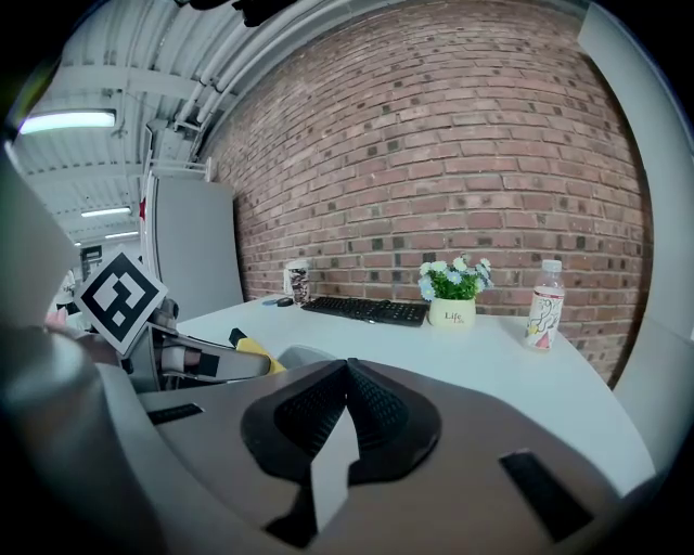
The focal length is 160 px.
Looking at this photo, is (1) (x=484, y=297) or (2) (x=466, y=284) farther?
(1) (x=484, y=297)

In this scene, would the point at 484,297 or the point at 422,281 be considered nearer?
the point at 422,281

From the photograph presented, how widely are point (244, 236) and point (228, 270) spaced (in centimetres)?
25.0

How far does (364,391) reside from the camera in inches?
3.28

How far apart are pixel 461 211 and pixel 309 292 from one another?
0.598 m

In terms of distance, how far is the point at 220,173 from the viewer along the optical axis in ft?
3.528

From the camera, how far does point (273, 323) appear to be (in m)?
0.490

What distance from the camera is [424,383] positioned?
7.5 centimetres

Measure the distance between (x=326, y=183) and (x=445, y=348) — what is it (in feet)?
2.232

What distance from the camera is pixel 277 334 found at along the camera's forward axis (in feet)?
1.371

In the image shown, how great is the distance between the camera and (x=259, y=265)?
3.072 ft

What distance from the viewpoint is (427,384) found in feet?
0.241

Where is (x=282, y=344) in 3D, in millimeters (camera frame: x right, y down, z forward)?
(-162, 158, 369)

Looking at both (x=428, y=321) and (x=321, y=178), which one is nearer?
(x=428, y=321)

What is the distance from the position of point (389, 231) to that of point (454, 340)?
381mm

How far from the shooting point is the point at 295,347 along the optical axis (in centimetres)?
20.2

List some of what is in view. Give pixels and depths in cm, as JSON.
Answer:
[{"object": "knife", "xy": [252, 348], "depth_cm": 17.1}]

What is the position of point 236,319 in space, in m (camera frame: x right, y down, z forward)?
(-0.420, 0.150, 0.538)
